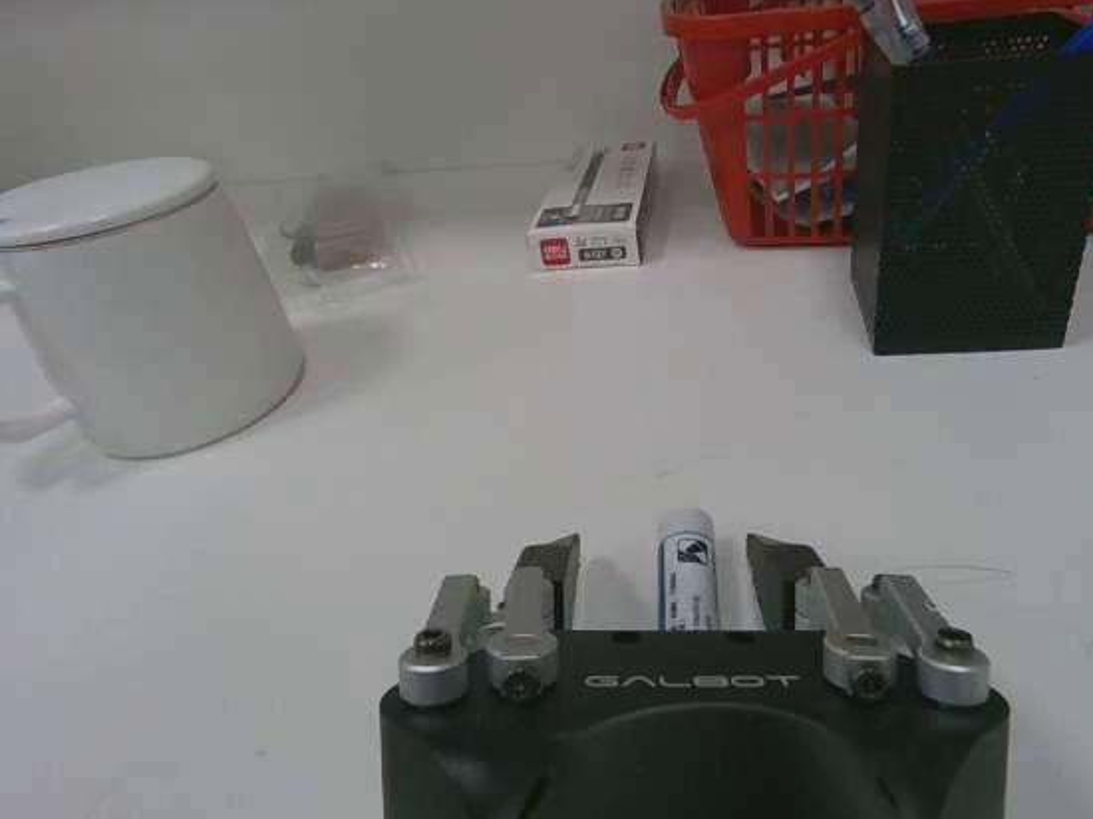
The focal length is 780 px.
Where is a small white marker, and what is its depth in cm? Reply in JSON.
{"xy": [680, 569], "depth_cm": 20.6}
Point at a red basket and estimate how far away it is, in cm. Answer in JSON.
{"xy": [974, 0], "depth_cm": 29.4}
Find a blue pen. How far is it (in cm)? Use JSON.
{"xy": [1090, 34], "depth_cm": 23.8}
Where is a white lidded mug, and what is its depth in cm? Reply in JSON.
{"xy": [140, 301], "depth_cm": 27.7}
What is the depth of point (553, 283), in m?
0.399
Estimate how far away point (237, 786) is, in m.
0.189
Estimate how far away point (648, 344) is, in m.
0.336
